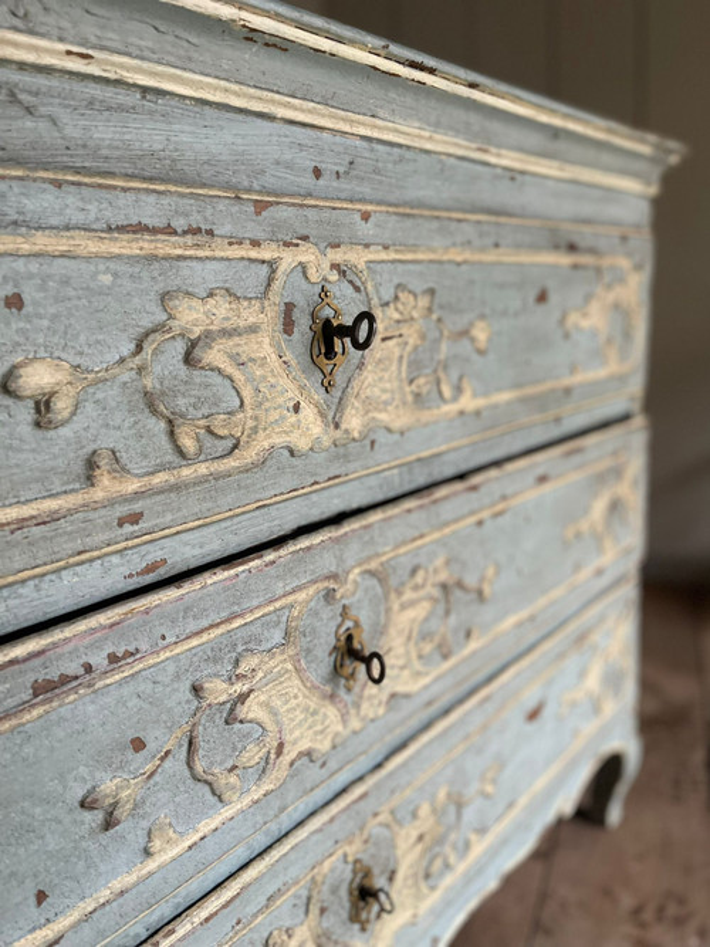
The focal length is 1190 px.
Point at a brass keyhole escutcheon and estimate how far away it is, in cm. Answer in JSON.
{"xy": [337, 335], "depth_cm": 88.2}
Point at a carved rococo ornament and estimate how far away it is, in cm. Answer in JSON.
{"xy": [300, 694], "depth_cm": 92.6}
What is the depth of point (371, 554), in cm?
97.8
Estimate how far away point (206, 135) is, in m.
0.797
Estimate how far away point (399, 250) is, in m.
0.953
